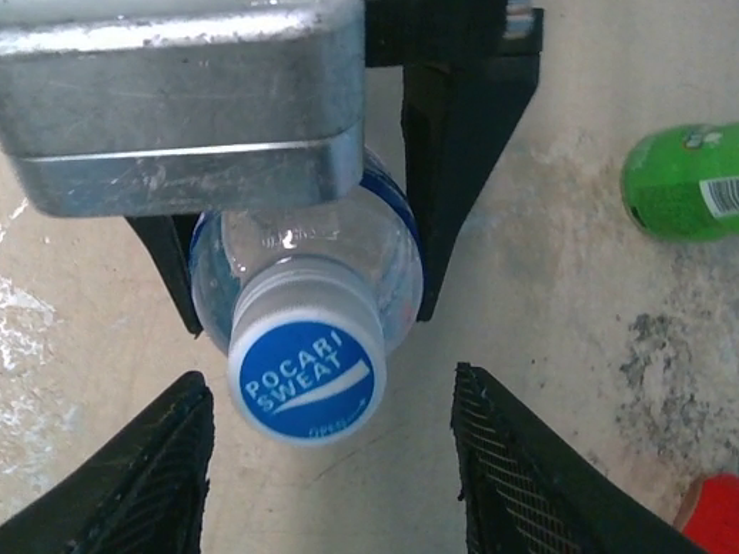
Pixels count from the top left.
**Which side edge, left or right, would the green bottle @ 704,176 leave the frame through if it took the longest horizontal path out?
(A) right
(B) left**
B

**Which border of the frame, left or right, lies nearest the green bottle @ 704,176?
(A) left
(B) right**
B

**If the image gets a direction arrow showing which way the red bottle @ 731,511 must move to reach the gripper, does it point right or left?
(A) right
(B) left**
B

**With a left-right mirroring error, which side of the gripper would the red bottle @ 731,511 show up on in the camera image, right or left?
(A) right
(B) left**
B

